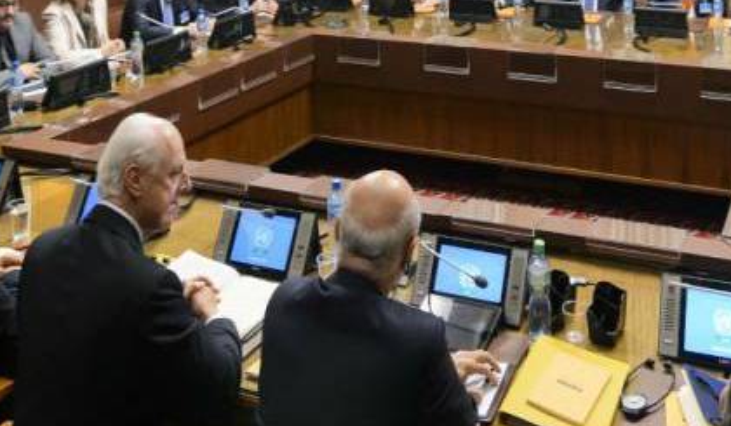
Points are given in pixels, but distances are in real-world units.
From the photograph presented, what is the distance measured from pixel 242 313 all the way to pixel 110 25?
454 centimetres

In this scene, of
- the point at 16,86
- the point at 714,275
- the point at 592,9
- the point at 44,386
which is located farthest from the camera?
the point at 592,9

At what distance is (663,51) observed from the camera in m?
4.86

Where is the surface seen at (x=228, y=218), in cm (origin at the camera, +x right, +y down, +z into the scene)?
(-36, 1, 268)

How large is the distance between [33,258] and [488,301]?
100 centimetres

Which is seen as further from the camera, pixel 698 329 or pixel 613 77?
pixel 613 77

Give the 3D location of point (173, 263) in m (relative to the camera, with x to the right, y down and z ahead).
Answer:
(-0.49, 0.13, 2.61)

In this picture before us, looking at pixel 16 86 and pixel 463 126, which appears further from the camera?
pixel 463 126

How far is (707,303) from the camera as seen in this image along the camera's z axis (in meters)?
2.13

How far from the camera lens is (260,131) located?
206 inches

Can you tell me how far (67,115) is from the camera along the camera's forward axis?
12.6 feet

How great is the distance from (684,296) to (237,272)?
110cm

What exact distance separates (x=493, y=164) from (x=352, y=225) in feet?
12.5

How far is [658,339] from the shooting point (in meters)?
2.15

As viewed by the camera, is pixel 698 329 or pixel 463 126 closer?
pixel 698 329

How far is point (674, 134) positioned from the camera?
16.0ft

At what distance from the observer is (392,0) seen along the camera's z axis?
5.62 metres

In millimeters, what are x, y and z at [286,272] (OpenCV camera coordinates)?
(-199, 149, 2535)

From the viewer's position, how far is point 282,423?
165cm

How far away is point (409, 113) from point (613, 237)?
302cm

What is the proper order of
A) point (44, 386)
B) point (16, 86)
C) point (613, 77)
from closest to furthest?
point (44, 386) → point (16, 86) → point (613, 77)

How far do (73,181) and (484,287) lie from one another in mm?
1506

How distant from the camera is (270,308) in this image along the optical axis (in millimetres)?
1728
